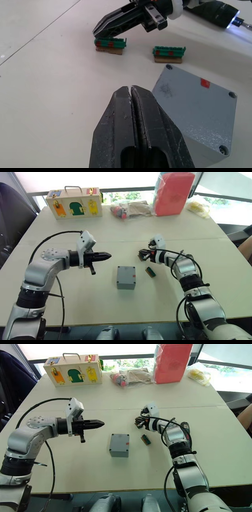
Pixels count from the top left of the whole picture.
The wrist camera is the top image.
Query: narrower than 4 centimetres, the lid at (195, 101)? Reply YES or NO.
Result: NO
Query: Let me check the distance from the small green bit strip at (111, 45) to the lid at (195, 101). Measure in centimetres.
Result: 14.8 centimetres
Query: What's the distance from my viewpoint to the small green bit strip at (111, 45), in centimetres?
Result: 27.2 centimetres
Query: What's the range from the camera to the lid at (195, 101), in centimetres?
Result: 17.1 centimetres
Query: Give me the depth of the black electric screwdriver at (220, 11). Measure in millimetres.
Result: 325 millimetres
